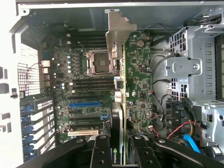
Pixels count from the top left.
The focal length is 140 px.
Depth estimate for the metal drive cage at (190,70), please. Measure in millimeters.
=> 327 mm
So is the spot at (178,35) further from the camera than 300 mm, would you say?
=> yes
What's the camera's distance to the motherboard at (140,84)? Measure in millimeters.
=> 404 mm
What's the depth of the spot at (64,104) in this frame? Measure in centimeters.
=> 39.6 cm
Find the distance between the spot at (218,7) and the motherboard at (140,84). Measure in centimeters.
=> 24.0 cm
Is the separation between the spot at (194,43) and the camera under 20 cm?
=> no
